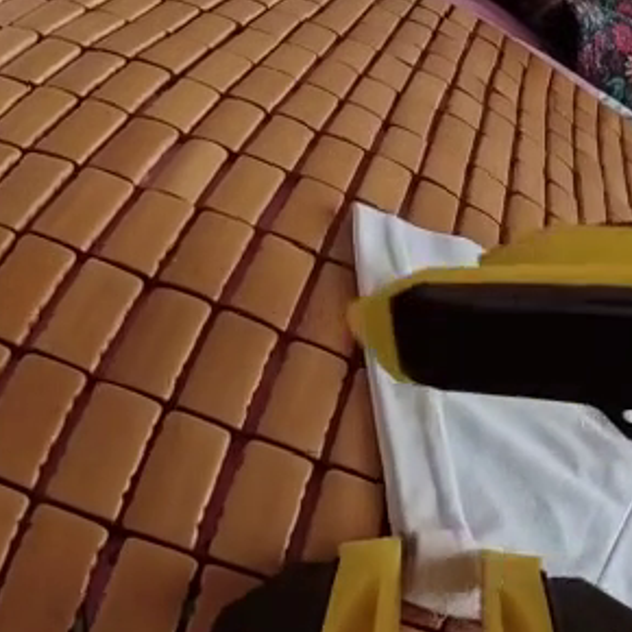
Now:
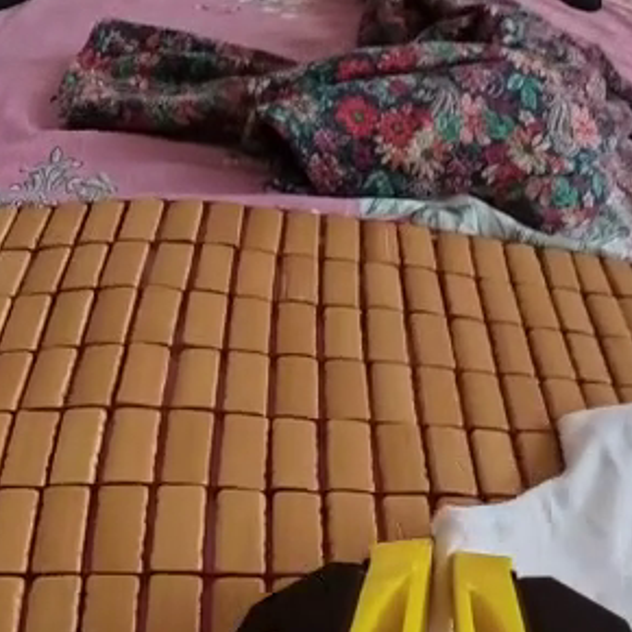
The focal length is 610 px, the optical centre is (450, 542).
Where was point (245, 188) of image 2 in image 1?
[529, 42]
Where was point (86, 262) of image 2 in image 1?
[425, 16]
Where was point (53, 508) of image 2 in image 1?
[406, 105]
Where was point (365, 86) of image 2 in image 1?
out of view
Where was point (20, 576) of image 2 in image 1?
[377, 120]
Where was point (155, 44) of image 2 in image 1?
out of view
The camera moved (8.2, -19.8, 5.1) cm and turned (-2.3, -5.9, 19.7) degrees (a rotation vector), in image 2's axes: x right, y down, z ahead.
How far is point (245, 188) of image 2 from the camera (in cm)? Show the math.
Match in image 1: (529, 42)
Lens distortion: too large to triangulate
Depth ≈ 31.6 cm
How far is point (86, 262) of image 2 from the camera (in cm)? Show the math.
Match in image 1: (425, 16)
Lens distortion: too large to triangulate
Depth ≈ 26.0 cm
